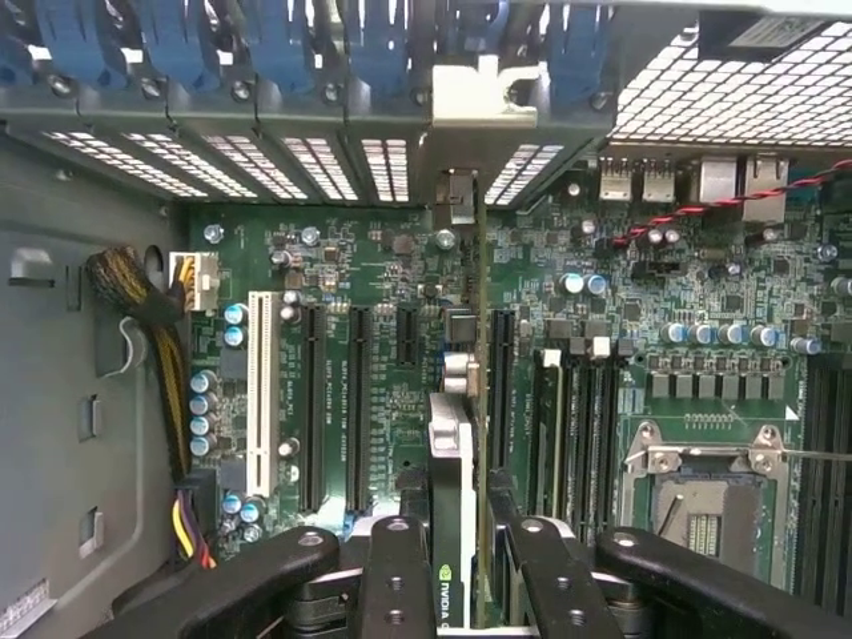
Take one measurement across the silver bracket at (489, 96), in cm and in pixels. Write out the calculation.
Actual span ≈ 1.5 cm
Edge pixels: (489, 55), (489, 127)
Apparent span = 127 - 55 = 72 px
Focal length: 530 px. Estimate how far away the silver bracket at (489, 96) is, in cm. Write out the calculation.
Distance = focal length * actual span / apparent span = 530 * 1.5 / 72 = 11.0 cm
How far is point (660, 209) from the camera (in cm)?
22.8
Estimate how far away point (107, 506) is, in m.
0.18
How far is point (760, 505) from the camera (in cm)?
23.4
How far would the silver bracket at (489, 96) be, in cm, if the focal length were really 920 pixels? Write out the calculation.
Distance = focal length * actual span / apparent span = 920 * 1.5 / 72 = 19.2 cm
